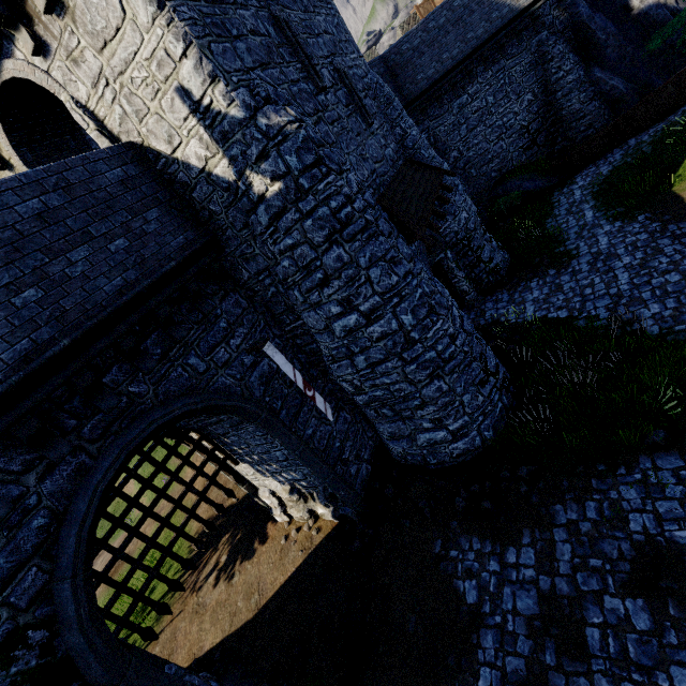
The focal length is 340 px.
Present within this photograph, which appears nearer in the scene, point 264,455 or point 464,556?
point 464,556

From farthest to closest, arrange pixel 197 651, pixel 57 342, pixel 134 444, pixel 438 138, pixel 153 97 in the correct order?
pixel 438 138, pixel 197 651, pixel 153 97, pixel 134 444, pixel 57 342

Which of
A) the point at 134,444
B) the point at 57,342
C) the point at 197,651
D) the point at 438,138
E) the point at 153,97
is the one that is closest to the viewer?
the point at 57,342

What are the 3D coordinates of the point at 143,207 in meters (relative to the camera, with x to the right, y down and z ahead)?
(-4.31, -2.92, 7.40)

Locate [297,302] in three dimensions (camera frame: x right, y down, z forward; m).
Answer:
(-1.18, -1.04, 8.91)

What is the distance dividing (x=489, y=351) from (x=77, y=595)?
402 inches

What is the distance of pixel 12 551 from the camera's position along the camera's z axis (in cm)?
486

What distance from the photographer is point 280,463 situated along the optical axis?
33.9ft

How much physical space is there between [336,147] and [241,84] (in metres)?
2.95

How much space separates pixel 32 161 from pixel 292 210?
773 cm

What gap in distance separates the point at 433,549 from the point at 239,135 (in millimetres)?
10222

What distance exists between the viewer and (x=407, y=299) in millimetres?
8016

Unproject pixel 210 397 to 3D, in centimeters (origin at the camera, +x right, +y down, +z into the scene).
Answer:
(-293, 120, 758)

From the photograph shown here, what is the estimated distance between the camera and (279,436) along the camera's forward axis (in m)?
8.83

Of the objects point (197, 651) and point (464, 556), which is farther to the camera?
point (197, 651)

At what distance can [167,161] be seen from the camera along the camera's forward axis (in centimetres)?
775

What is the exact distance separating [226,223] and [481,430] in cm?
850

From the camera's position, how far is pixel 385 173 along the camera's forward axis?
1124cm

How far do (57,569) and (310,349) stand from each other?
696 centimetres

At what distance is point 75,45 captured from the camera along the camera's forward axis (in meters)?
6.73

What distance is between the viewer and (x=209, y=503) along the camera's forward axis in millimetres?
9961

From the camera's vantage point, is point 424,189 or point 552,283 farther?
point 552,283

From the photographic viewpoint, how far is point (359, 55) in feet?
42.0
